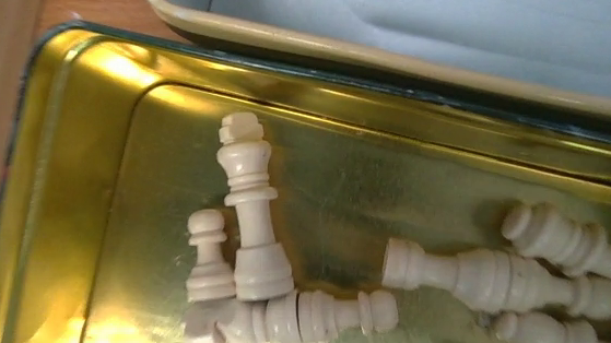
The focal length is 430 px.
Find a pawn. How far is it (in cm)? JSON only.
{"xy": [539, 231], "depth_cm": 10.6}
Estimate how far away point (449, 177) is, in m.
0.125
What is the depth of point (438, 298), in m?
0.127
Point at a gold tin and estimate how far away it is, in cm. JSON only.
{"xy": [114, 165], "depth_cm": 14.3}
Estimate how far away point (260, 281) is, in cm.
12.3
